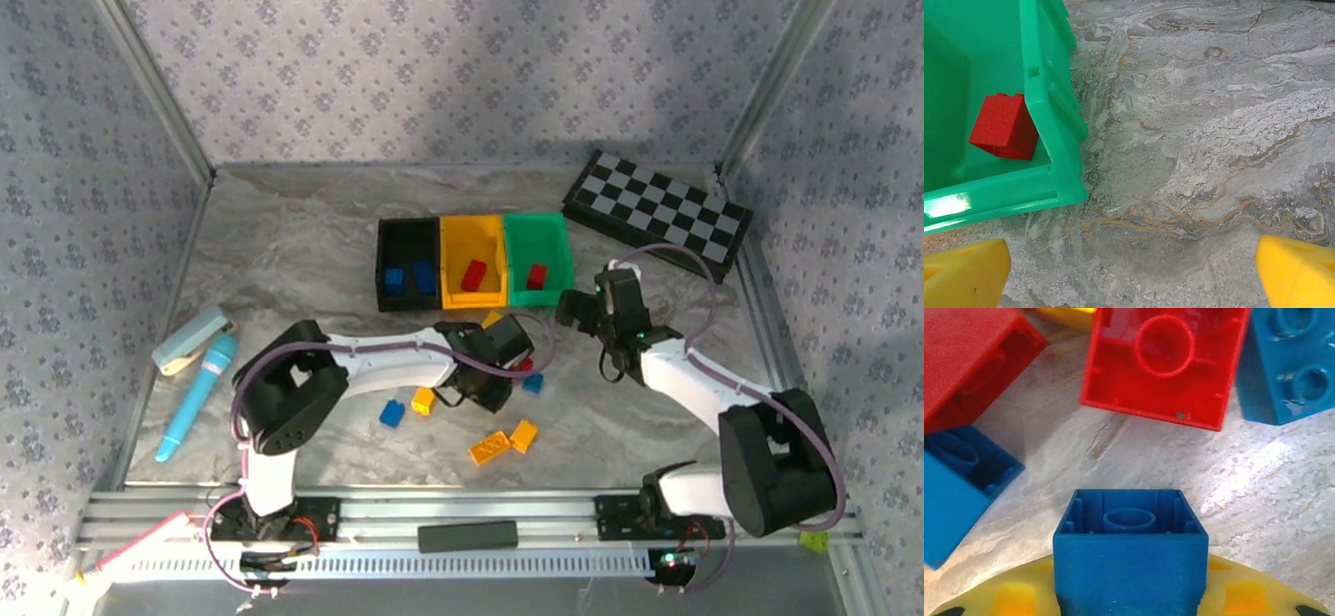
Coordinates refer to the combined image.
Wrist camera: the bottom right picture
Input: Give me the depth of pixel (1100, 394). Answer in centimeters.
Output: 6.8 centimeters
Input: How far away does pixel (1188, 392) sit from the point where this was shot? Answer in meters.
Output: 0.073 meters
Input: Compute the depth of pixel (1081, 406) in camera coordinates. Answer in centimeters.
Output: 9.0 centimeters
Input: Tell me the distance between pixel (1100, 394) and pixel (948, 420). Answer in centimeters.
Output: 3.6 centimeters
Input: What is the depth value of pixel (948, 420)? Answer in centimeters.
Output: 7.2 centimeters
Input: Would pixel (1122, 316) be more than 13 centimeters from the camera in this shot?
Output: no
